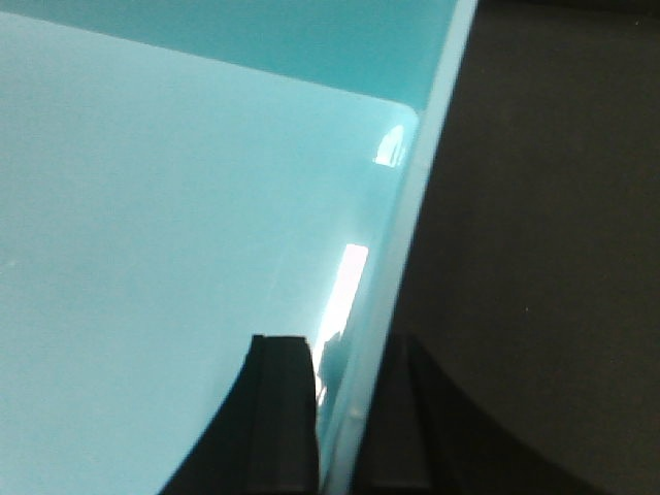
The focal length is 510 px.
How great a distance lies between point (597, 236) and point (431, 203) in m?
0.17

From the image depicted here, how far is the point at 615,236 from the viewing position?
20.28 inches

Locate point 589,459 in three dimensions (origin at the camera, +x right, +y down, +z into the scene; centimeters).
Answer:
(17.5, 15.3, 34.8)

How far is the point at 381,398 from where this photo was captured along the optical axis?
8.9 cm

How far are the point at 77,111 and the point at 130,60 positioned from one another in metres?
0.03

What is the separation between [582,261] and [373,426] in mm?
483

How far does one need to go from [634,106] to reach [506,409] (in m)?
0.45

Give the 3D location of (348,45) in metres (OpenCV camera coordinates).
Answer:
(0.007, -0.072, 0.196)

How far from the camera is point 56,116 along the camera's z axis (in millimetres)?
216

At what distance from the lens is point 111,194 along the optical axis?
0.684 ft

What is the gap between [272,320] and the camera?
0.20 metres

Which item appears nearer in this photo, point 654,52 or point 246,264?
point 246,264

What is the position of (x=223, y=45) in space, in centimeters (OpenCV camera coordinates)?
(-4.4, -7.7, 21.1)

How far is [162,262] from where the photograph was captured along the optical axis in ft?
0.67

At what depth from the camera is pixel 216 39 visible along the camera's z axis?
20.9 centimetres

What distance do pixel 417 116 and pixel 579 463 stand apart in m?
0.25

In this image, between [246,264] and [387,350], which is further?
[246,264]

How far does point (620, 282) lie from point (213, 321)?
16.88 inches

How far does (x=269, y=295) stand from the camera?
20.3 cm

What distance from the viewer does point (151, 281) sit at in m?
0.20

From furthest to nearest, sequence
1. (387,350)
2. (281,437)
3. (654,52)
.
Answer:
(654,52), (387,350), (281,437)

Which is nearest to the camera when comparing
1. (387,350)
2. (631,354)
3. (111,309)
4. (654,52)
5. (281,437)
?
(281,437)

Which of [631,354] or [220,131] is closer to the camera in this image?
[220,131]
